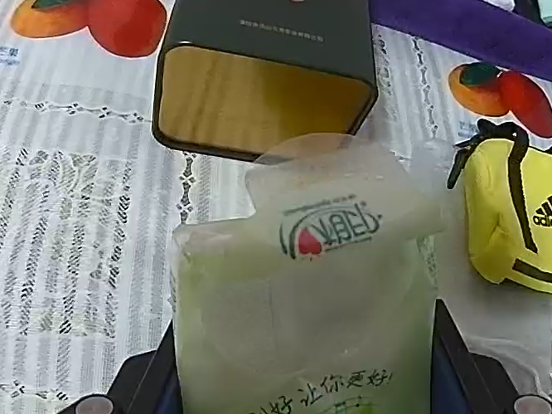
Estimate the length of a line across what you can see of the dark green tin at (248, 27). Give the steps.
True size ≈ 7.6 cm
Endpoints: (170, 14), (373, 50)
Size in the image = √((373 - 170)² + (50 - 14)²) = 206 px
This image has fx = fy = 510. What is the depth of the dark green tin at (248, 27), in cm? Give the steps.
Distance = focal length × true size / size in the image = 510 × 7.6 / 206 = 18.8 cm
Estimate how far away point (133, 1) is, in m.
0.250
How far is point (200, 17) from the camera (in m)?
0.171
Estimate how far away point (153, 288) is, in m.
0.176
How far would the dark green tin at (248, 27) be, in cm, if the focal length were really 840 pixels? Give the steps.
Distance = focal length × true size / size in the image = 840 × 7.6 / 206 = 31.0 cm
